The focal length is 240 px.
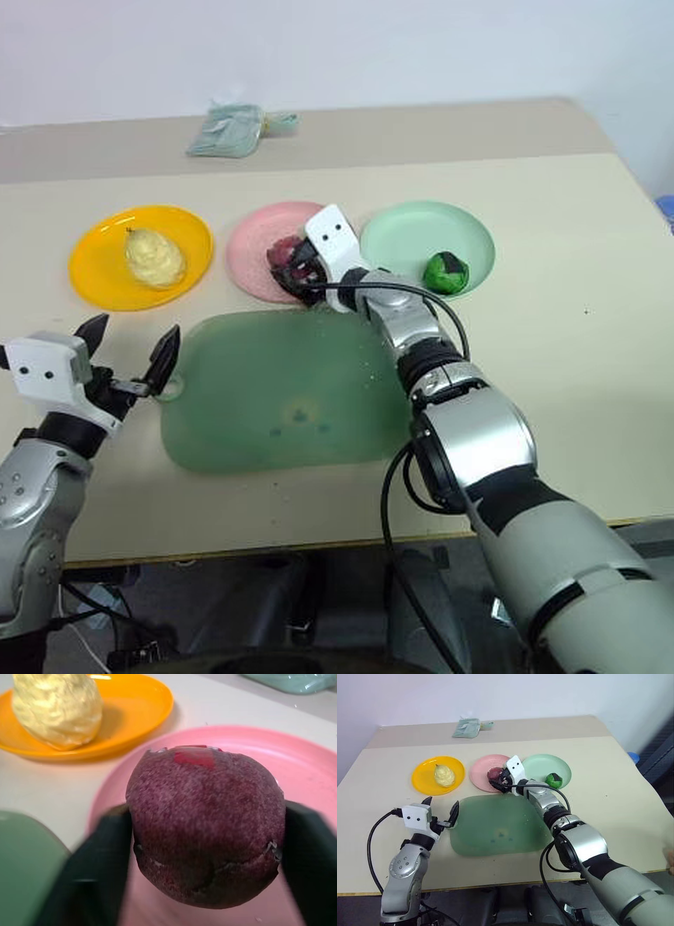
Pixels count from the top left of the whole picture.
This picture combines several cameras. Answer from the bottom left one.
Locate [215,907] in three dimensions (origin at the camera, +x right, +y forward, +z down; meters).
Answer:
(0.016, 0.080, 0.036)

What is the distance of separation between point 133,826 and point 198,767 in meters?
0.029

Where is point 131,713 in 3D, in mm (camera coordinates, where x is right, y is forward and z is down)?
(-42, 274, -99)

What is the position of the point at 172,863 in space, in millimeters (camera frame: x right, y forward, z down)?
(1, 76, 20)

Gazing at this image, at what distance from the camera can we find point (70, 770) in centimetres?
21.4

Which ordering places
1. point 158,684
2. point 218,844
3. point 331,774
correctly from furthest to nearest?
1. point 158,684
2. point 331,774
3. point 218,844

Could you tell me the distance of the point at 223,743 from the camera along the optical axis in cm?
21.6

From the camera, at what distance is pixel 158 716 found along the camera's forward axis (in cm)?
26.1

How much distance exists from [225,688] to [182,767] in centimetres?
31.2

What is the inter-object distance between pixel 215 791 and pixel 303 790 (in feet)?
0.467

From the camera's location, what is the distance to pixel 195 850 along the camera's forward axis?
0.071m

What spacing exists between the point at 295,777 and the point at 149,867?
15.7 cm

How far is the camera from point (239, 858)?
70mm

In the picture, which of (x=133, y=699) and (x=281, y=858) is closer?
(x=281, y=858)

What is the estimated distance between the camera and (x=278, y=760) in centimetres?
20.2

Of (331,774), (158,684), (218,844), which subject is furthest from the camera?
(158,684)

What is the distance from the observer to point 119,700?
29.9 centimetres

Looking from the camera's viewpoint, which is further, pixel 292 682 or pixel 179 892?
pixel 292 682

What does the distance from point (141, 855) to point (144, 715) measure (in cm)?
21.7

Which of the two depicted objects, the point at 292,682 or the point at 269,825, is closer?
the point at 269,825

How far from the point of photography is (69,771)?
0.212m

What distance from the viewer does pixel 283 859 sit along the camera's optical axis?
0.082 m

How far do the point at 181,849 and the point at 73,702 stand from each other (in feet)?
0.575
